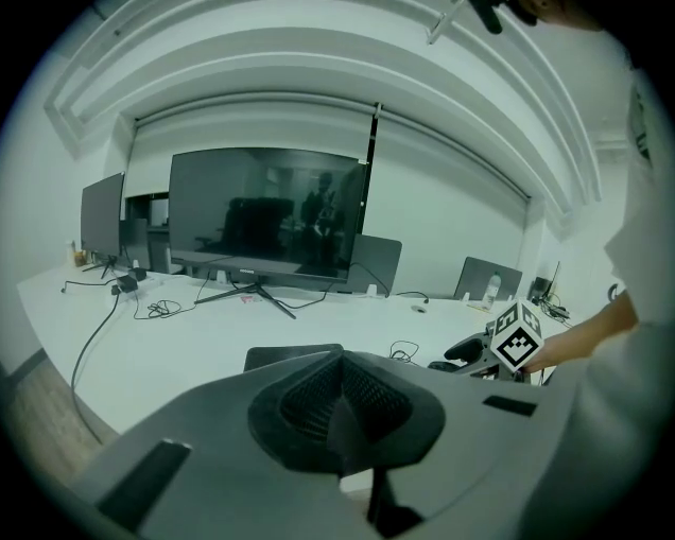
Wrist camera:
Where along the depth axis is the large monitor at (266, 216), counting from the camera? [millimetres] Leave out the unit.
411
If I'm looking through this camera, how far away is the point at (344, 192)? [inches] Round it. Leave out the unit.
16
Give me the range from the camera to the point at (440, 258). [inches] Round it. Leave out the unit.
38
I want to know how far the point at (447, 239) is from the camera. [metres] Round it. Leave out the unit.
0.95
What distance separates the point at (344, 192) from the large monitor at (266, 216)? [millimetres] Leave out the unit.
223
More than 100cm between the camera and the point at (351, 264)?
No.
